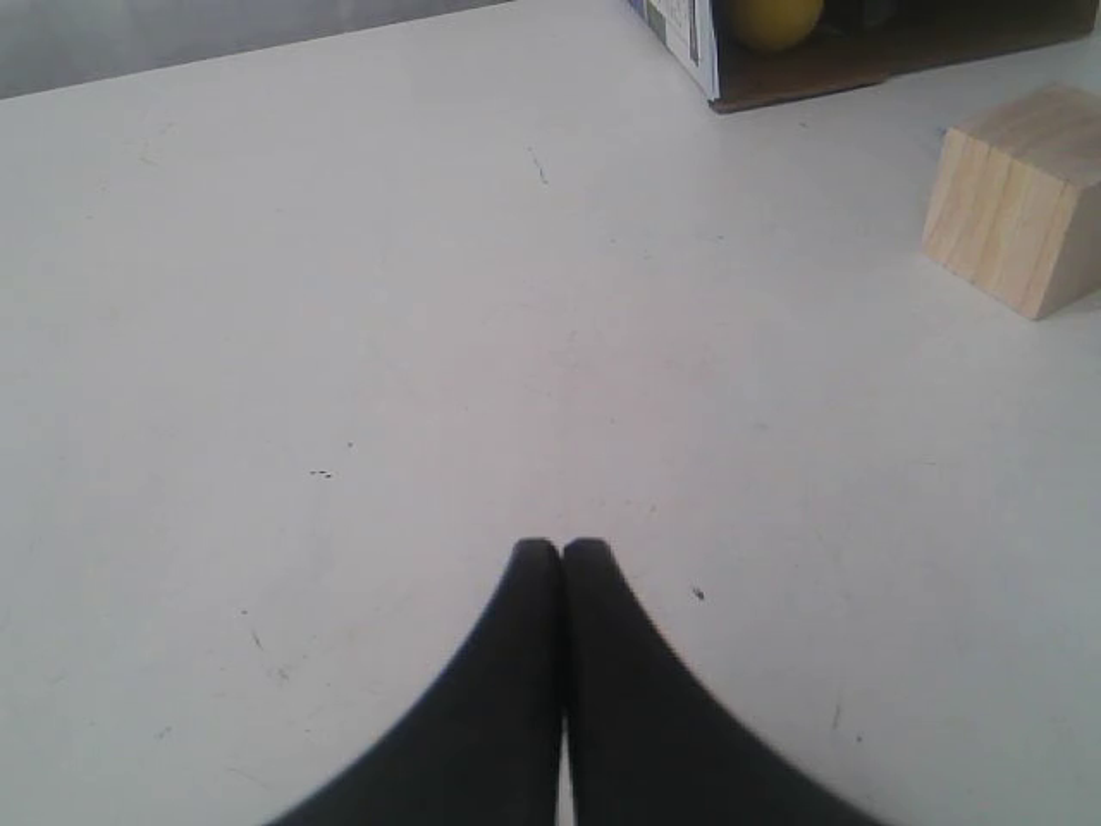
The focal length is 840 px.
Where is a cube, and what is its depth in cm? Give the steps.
Position in the image: (1019, 197)
Edges: (1011, 102), (1011, 307)
Apparent size = 307 - 102 = 205 px
Actual size ≈ 9.6 cm
Distance = focal length × actual size / apparent size = 840 × 9.6 / 205 = 39.3 cm
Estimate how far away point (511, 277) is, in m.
0.442
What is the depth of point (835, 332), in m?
0.383
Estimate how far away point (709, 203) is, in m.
0.476
